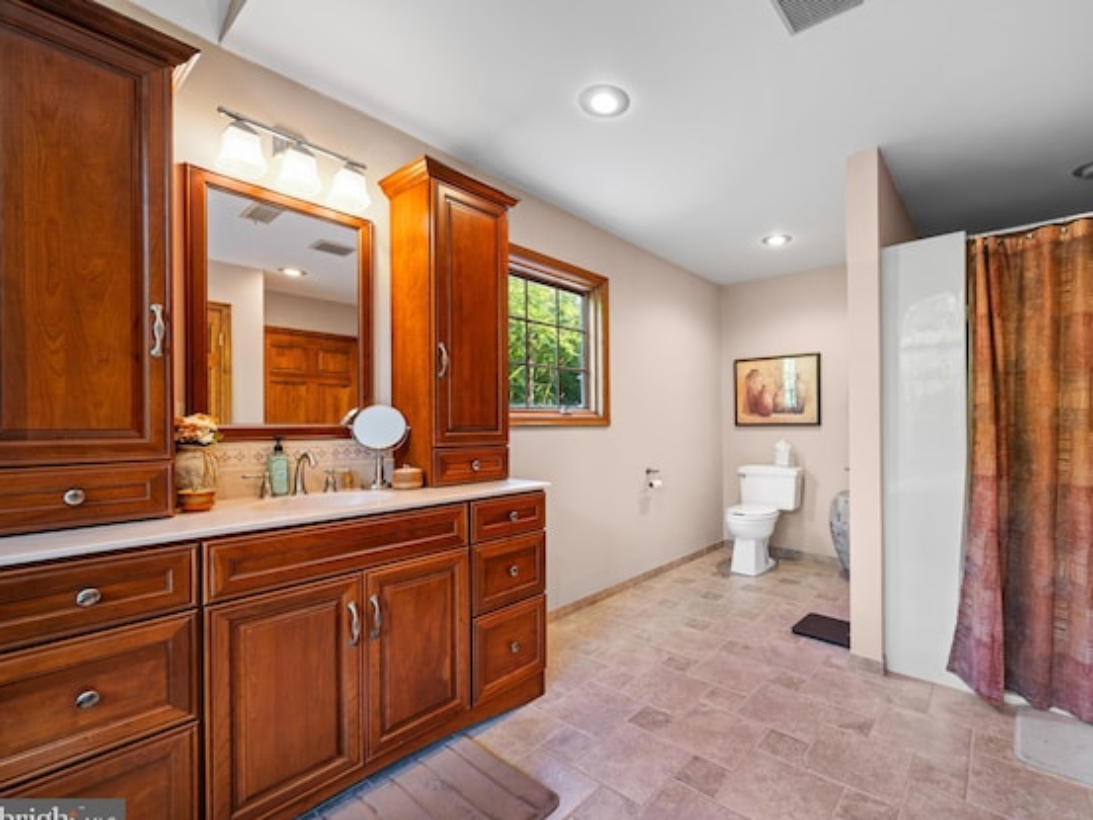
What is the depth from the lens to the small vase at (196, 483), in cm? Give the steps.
Edge pixels: (194, 445), (199, 512)
Actual size parallel to the image plane ≈ 20.9 cm
Apparent size = √((199 − 194)² + (512 − 445)²) = 67 px
Focal length ≈ 490 px
Distance = focal length × actual size ÷ apparent size = 490 × 20.9 ÷ 67 = 152.9 cm
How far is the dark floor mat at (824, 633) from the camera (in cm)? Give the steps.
Edge pixels: (791, 626), (850, 642)
Actual size parallel to the image plane ≈ 34.7 cm
Apparent size = √((850 − 791)² + (642 − 626)²) = 61 px
Distance = focal length × actual size ÷ apparent size = 490 × 34.7 ÷ 61 = 278.7 cm
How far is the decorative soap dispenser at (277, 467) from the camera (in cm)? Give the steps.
Edge pixels: (277, 437), (279, 496)
Actual size parallel to the image plane ≈ 22.3 cm
Apparent size = √((279 − 277)² + (496 − 437)²) = 59 px
Distance = focal length × actual size ÷ apparent size = 490 × 22.3 ÷ 59 = 185.2 cm
